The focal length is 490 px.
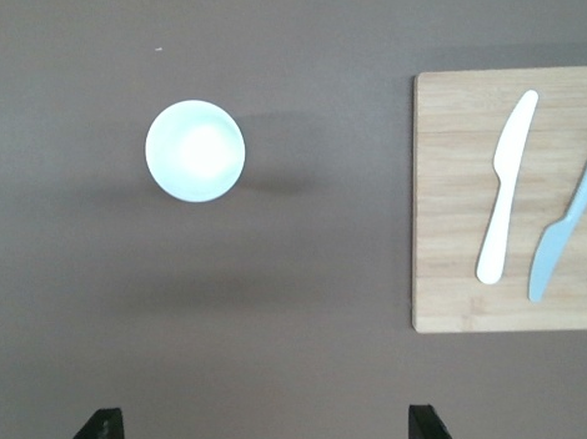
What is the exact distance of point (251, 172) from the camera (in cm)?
45.1

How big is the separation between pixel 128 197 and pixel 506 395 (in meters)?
0.42

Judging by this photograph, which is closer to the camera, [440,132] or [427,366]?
[440,132]

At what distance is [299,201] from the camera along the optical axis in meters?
0.45

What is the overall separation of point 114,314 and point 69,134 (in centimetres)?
17.8

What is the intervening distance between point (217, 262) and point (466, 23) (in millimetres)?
312

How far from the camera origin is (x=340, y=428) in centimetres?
48.0

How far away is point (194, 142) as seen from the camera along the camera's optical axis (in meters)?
0.39

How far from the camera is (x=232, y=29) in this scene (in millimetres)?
435

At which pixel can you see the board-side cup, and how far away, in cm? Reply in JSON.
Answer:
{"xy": [195, 152], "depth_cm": 39.3}

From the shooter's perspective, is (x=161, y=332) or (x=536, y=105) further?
(x=161, y=332)

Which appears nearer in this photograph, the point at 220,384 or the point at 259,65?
the point at 259,65

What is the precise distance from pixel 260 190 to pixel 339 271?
0.351ft

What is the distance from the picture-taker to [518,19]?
425 millimetres

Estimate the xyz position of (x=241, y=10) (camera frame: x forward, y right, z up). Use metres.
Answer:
(0.433, -0.046, 0.184)

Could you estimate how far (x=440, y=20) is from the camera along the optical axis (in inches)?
16.85

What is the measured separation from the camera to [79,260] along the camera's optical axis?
467 millimetres

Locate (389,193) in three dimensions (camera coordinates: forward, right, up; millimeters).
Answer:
(449, 88, 23)
